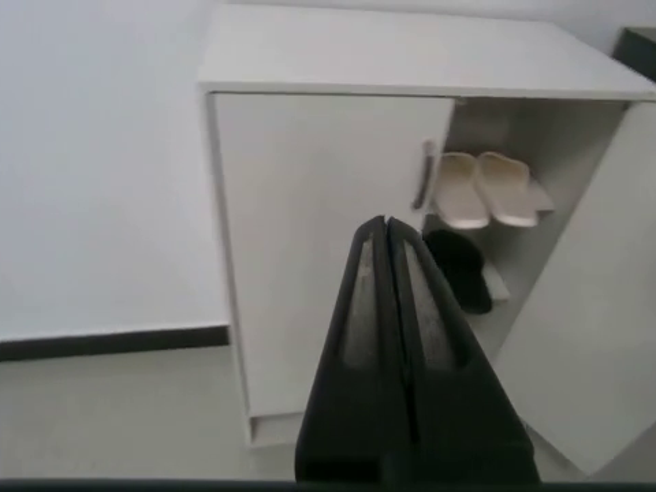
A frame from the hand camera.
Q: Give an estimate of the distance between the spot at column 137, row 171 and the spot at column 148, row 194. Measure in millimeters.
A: 42 millimeters
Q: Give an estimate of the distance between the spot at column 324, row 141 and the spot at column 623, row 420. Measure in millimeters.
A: 563 millimeters
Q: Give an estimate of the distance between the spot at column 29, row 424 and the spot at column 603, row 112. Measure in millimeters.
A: 1040 millimeters
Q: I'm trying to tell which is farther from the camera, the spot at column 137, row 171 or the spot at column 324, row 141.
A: The farther one is the spot at column 137, row 171.
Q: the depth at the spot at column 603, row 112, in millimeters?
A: Roughly 496 millimeters from the viewpoint.
